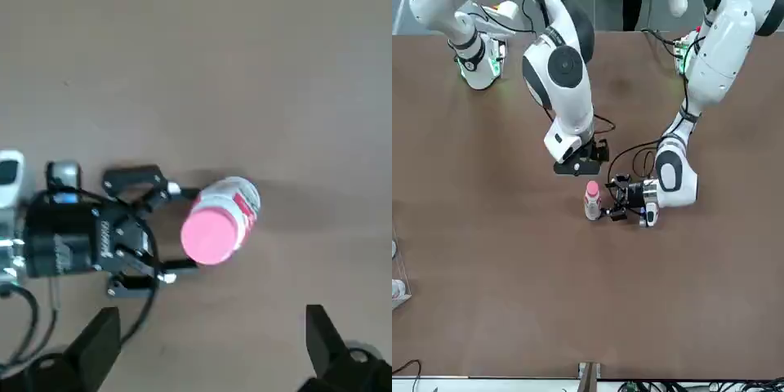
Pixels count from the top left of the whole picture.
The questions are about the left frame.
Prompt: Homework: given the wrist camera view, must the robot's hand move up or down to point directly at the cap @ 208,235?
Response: up

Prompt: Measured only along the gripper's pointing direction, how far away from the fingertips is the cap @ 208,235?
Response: approx. 6.6 centimeters

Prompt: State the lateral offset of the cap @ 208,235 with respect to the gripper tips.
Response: left: 0.9 centimeters

